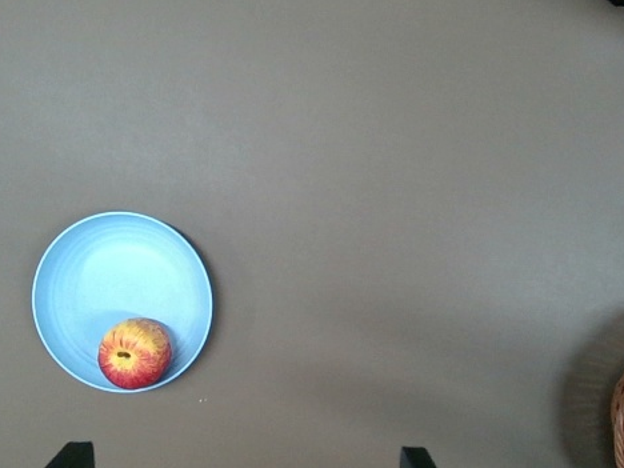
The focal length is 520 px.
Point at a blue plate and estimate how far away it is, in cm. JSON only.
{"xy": [120, 266], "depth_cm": 57.7}
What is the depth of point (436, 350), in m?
0.585
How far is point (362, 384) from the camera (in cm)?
59.1
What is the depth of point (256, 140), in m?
0.567
